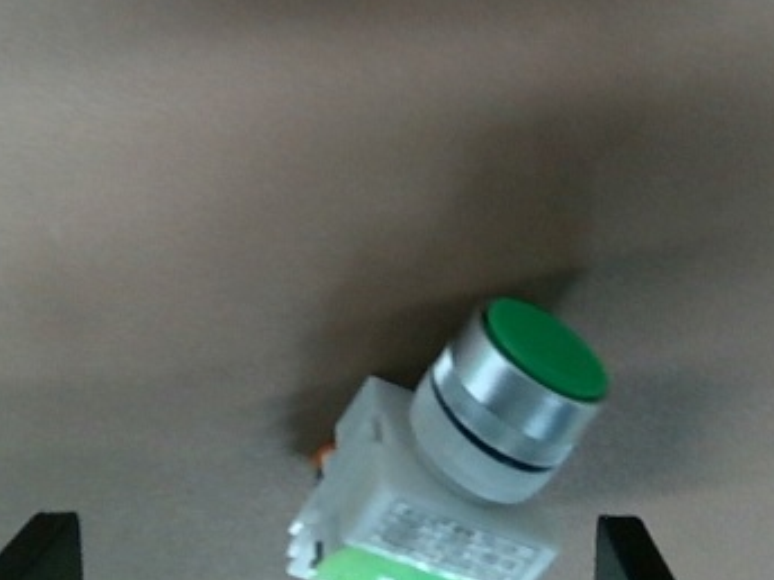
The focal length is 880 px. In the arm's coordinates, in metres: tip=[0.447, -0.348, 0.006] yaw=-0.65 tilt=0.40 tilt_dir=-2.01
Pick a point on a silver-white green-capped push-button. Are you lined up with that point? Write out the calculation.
Silver-white green-capped push-button: at (457, 491)
Where the gripper would land: (341, 534)
Offset right in the picture ≈ 0.021 m
Offset up in the picture ≈ 0.016 m
Picture right, in the arm's axes = (cos(yaw), sin(yaw)) = (cos(-0.65), sin(-0.65)) = (0.796, -0.605)
Picture up, in the arm's axes = (-sin(yaw), cos(yaw)) = (0.605, 0.796)
Move = offset right × picture right + offset up × picture up = 0.021 × (0.796, -0.605) + 0.016 × (0.605, 0.796) = (0.026, 0.000) m
Target = tip + move = (0.447, -0.348) + (0.026, 0.000) = (0.473, -0.348) m
Length of the move = √(0.026² + 0.000²) = 0.026 m
Lined up (within 0.02 m)? 0.026 ≥ 0.02, so no
